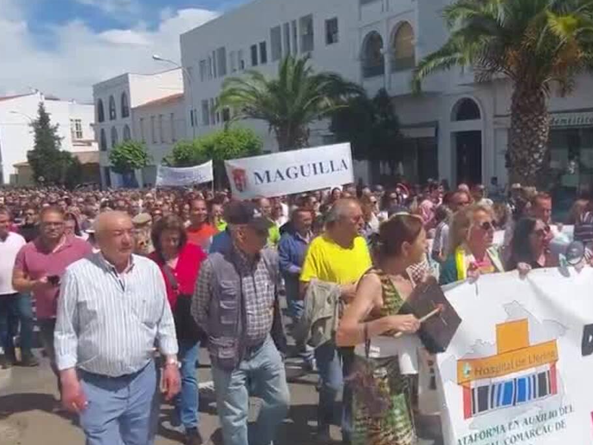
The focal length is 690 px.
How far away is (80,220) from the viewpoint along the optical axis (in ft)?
41.6

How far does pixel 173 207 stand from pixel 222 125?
32.5 meters

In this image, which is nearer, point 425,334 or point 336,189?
point 425,334

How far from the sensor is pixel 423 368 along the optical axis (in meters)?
3.91

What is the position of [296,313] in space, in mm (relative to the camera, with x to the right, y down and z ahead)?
(15, 924, 7011)

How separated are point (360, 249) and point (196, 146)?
99.6 ft

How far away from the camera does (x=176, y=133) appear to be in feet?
177

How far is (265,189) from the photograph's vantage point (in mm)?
11235

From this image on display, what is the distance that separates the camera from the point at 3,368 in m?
7.45

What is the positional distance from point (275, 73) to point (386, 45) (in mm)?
11645

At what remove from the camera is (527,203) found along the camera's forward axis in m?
6.70

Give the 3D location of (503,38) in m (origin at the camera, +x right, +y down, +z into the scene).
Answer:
(4.84, -4.32, 15.62)

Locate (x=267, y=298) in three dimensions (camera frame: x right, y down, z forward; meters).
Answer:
(-0.16, 0.46, 4.22)

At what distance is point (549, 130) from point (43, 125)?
57.4 metres

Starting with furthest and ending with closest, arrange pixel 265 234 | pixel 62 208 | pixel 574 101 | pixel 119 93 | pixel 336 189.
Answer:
pixel 119 93, pixel 574 101, pixel 336 189, pixel 62 208, pixel 265 234

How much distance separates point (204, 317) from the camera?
13.9 feet

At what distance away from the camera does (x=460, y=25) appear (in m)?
19.6

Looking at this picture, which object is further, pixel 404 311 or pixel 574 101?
pixel 574 101

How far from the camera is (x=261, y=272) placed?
4.28 metres

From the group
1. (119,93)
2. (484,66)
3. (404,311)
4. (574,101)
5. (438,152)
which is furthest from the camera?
(119,93)

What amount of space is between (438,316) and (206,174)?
56.0ft

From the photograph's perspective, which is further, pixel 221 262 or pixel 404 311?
pixel 221 262

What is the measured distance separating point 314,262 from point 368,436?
1839 millimetres
